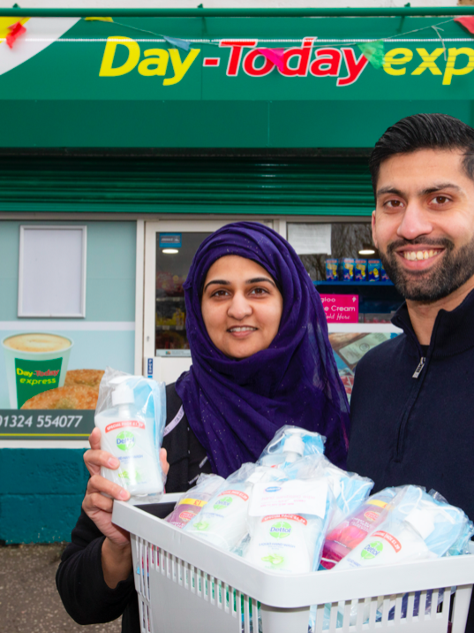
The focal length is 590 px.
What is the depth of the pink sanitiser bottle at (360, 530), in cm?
101.0
